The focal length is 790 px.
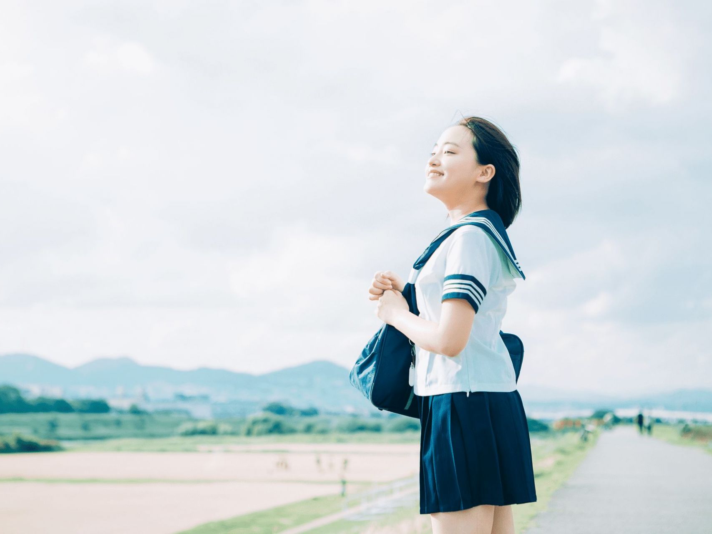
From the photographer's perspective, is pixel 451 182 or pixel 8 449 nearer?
pixel 451 182

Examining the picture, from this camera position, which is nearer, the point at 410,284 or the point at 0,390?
the point at 410,284

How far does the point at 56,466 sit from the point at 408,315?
51.3 metres

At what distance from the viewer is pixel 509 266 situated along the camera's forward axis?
66.5 inches

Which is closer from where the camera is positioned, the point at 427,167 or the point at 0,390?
the point at 427,167

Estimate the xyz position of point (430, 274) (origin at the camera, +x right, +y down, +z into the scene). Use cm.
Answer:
(16, 2, 165)

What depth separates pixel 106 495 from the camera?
3760cm

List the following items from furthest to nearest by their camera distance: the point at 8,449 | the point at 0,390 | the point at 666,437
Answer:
the point at 8,449 → the point at 0,390 → the point at 666,437

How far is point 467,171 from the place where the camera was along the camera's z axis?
5.75 ft

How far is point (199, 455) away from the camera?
54237 mm

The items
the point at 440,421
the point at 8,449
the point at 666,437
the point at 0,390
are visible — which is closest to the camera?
the point at 440,421

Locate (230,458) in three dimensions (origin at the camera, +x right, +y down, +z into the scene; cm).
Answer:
(-816, 1247, 5113)

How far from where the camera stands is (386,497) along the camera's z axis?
46.4 ft

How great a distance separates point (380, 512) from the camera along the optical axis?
10659mm

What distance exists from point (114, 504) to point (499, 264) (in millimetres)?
36848

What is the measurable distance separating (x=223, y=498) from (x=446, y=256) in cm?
3128

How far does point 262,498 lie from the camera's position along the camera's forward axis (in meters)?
29.4

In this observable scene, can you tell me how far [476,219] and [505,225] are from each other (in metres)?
0.25

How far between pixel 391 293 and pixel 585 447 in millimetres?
23015

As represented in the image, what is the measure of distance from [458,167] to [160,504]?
34415 millimetres

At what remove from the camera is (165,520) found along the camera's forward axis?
1081 inches

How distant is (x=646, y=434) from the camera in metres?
35.4

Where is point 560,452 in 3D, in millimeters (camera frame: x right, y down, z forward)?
(4903, 4447, 18910)
